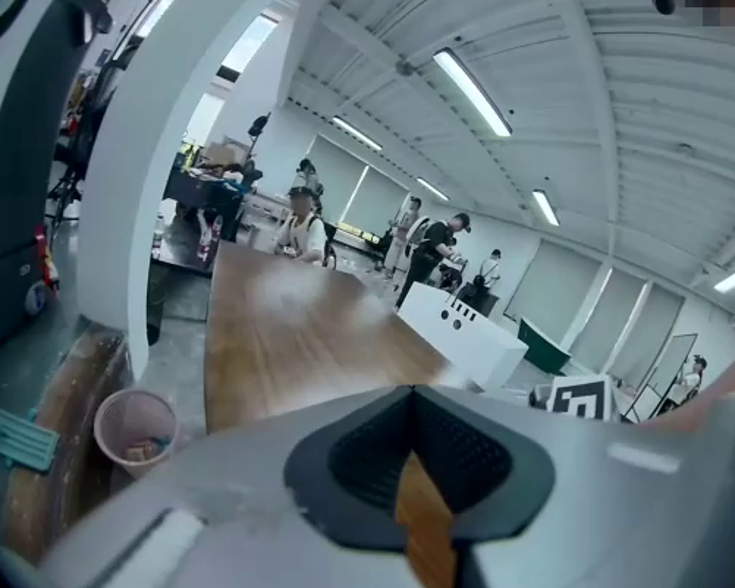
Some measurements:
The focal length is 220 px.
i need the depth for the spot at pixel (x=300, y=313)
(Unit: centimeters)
It's 55.2 cm away.
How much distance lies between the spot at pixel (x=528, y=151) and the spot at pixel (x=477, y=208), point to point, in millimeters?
Somewhere around 2242 mm.
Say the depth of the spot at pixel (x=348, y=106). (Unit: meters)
Maybe 3.264 m.
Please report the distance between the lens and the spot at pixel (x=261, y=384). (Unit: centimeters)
Roughly 31.3 cm.
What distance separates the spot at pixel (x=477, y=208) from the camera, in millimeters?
Its depth is about 4362 mm.
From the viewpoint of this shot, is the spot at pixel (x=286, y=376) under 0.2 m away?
no
